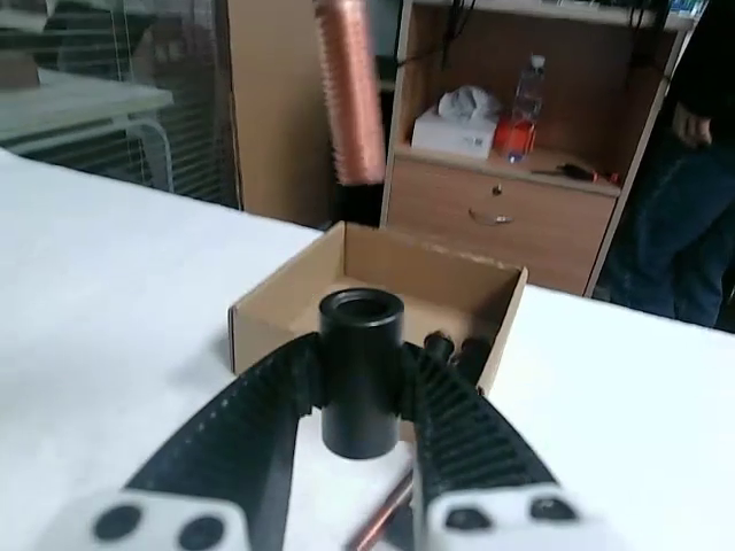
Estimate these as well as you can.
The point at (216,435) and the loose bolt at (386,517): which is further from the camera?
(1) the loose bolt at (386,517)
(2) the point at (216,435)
1

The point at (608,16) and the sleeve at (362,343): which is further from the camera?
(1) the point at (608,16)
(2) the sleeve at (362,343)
1

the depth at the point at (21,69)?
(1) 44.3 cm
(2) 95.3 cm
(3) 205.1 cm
2

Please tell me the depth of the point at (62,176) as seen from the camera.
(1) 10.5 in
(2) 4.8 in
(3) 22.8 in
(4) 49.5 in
3

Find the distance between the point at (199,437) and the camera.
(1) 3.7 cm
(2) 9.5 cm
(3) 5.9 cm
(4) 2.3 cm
2

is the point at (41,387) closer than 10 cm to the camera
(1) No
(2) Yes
1

